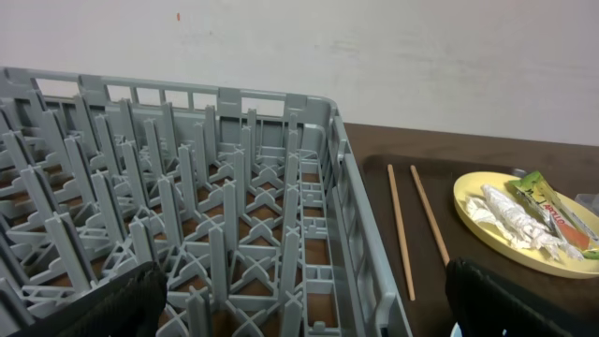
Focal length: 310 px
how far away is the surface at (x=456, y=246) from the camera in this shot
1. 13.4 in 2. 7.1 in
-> 1
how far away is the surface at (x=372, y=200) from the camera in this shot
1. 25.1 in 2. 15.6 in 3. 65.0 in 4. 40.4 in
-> 2
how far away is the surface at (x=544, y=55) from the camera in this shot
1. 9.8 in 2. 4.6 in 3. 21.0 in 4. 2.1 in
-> 3
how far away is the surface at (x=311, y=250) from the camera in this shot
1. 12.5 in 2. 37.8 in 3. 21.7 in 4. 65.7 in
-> 1
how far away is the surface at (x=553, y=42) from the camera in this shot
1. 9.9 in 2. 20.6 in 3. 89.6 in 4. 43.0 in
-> 2
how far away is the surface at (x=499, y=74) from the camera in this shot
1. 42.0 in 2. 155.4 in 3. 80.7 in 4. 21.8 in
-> 4
